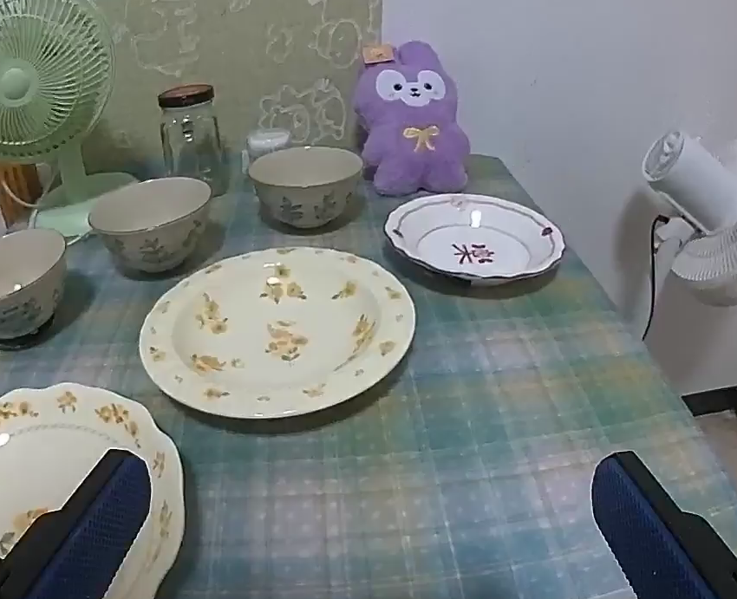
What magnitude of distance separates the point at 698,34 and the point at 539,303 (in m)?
0.640

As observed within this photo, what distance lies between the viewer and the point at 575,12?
67.4 cm

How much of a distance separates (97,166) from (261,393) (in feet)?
2.010

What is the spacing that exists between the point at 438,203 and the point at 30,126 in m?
0.458

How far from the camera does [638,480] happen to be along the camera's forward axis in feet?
0.294

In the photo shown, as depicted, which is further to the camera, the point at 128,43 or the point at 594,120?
the point at 594,120

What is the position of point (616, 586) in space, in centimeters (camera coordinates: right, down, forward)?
(13.6, 15.7, 23.9)

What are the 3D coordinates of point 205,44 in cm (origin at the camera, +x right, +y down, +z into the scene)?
(-22.9, -35.8, 66.6)

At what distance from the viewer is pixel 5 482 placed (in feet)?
0.914

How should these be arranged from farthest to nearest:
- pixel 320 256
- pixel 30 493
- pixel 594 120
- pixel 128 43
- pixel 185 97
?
pixel 594 120 → pixel 128 43 → pixel 185 97 → pixel 320 256 → pixel 30 493

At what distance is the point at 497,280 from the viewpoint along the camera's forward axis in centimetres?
45.5

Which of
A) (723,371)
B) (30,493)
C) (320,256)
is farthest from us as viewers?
(723,371)

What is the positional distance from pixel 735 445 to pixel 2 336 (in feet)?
5.091

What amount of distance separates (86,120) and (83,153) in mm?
247

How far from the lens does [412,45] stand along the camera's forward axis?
2.223 feet

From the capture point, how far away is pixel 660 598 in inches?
2.82

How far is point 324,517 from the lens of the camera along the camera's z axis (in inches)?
11.39

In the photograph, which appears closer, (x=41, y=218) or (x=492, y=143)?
(x=41, y=218)

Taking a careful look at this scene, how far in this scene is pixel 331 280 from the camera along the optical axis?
17.77 inches

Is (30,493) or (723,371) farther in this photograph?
(723,371)

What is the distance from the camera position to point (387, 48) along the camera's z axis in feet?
2.196

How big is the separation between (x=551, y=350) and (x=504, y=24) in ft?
1.704

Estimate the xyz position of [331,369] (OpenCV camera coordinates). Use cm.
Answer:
(-2.6, 5.0, 37.7)
